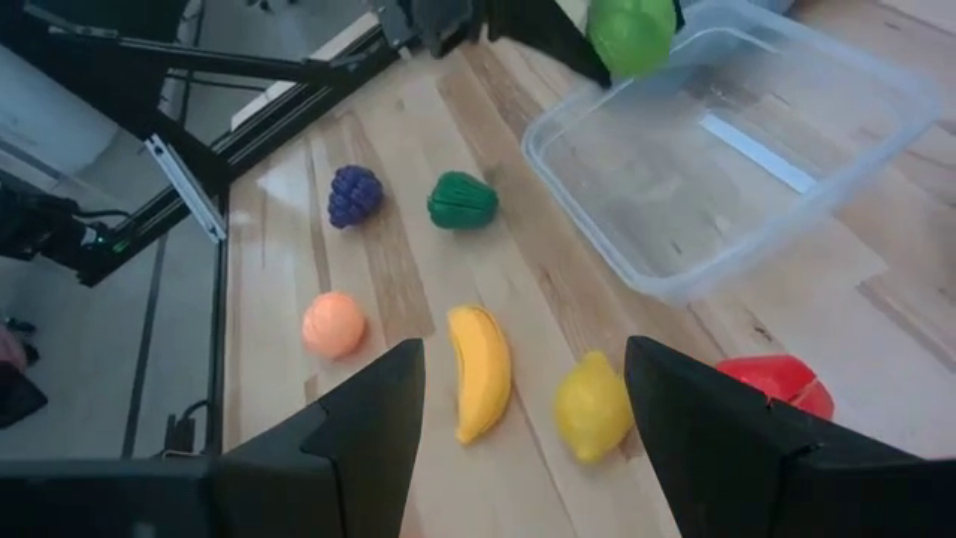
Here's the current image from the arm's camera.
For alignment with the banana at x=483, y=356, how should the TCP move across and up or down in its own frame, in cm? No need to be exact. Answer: 1 cm to the left, 11 cm down
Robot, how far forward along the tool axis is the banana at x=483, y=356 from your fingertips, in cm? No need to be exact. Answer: 18 cm
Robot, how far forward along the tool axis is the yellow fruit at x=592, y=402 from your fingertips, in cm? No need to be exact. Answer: 12 cm
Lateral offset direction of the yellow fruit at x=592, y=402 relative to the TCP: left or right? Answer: right
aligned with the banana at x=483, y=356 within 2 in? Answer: no
